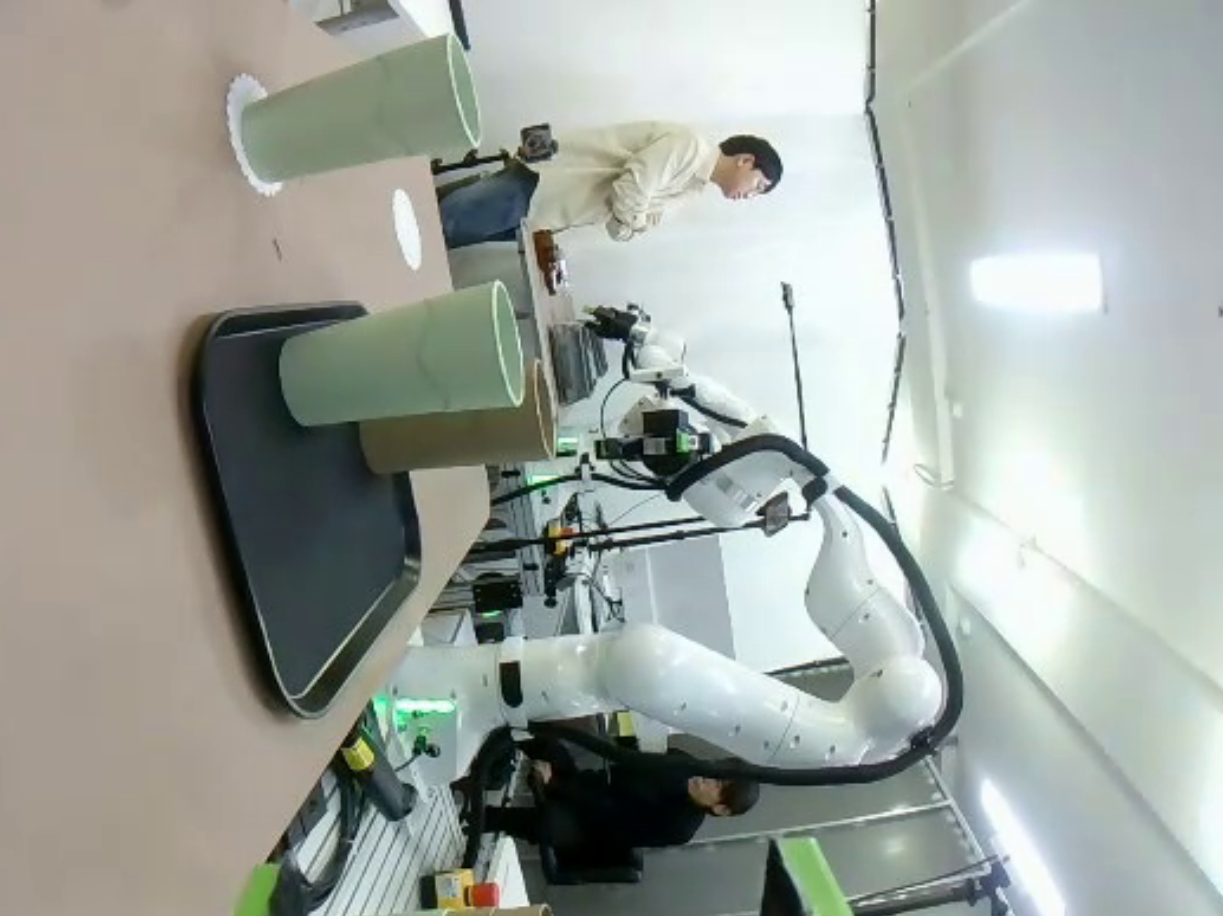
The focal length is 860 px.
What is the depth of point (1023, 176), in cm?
264.4
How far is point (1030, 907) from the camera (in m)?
3.232
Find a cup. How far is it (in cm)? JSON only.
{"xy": [443, 353], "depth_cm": 53.6}
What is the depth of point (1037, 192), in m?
2.583
